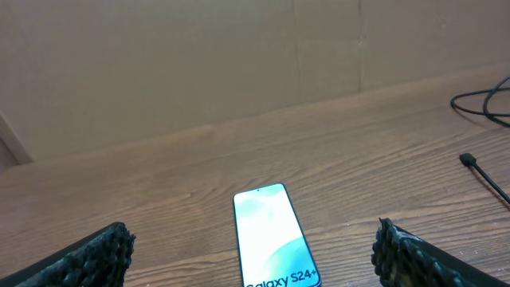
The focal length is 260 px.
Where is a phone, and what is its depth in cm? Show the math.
Position in the image: (275, 253)
Edges: (238, 242), (303, 234)
Span in pixels = sqrt((303 - 238)^2 + (242 - 234)^2) = 65 px
Real span ≈ 7.4 cm
Depth = focal length * real span / span in pixels = 260 * 7.4 / 65 = 29.6 cm
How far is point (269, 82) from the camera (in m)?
0.598
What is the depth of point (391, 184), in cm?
33.9
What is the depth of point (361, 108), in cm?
55.1
